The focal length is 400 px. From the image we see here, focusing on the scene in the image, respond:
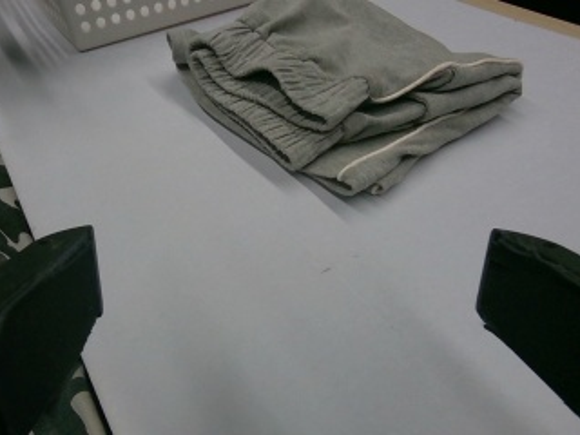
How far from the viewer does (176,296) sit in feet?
0.62

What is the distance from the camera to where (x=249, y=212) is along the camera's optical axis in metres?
0.23

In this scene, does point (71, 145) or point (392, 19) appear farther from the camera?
point (392, 19)

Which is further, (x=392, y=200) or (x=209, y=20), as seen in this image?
(x=209, y=20)

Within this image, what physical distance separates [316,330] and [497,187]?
152 mm

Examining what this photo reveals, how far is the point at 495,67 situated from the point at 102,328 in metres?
0.29

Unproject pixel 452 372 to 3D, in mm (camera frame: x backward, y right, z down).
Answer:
(-171, 68, 65)

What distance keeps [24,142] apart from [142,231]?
0.13 m

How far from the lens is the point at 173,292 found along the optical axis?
0.19 meters

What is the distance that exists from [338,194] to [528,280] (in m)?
0.16

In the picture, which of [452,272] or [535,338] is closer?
[535,338]

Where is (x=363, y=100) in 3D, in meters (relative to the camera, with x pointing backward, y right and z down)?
(-0.244, 0.044, -0.071)

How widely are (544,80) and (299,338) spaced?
314mm

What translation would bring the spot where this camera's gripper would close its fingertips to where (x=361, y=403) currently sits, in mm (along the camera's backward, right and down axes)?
(-48, 30, 68)

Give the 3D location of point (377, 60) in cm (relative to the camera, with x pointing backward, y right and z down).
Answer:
(-32.4, 7.0, -12.6)

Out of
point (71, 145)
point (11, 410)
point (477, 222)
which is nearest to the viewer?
point (11, 410)

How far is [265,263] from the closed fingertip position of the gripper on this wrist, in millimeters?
94

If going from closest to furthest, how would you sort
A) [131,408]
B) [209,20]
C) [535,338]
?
[535,338]
[131,408]
[209,20]

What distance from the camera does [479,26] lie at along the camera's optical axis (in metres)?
0.42

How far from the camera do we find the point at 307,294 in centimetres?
19.3

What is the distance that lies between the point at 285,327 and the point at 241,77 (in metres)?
0.19

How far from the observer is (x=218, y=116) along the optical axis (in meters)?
0.28

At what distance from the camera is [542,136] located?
29.0cm

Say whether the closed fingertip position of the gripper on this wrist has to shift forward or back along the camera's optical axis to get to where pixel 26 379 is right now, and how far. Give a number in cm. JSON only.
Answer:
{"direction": "back", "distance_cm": 5.4}

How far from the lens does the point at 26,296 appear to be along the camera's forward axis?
6.0 cm

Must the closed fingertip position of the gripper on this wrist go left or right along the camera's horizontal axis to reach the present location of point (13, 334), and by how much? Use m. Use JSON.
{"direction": "left", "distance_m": 0.040}

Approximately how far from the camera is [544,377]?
0.08 meters
